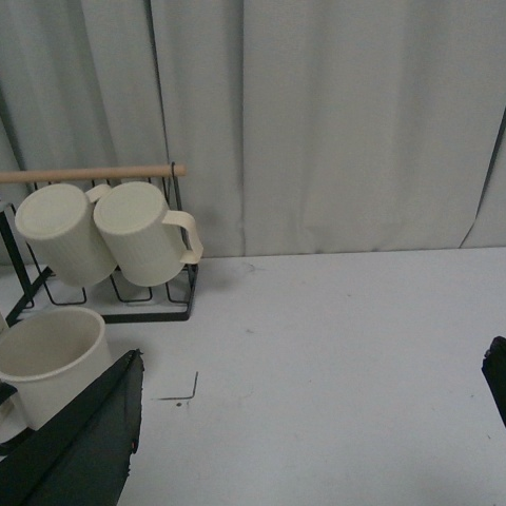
**Question:** Does the TCP fall short of the cup located at <53, 353> after 10 cm along its heading?
A) No
B) Yes
**Answer:** B

**Question:** Which direction, left or right, aligns the end effector with the cup located at <53, 353>?
A) left
B) right
**Answer:** A

